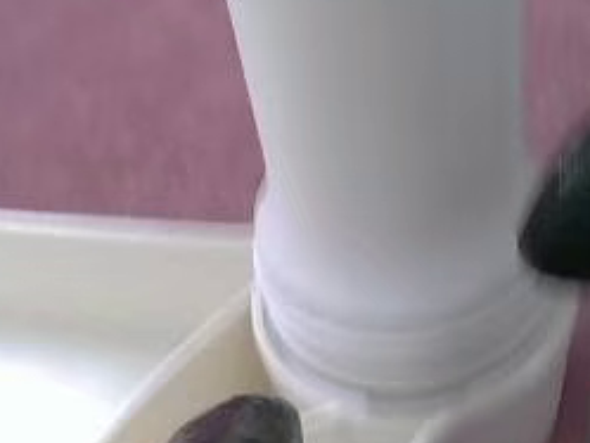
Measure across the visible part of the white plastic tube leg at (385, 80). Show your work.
Real size ≈ 3.9 cm
Opposite edges: (249, 89), (521, 73)
Size in the image = √((521 - 249)² + (89 - 73)²) = 272 px
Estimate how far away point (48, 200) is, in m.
0.27
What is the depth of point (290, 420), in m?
0.10
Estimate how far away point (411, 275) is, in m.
0.15
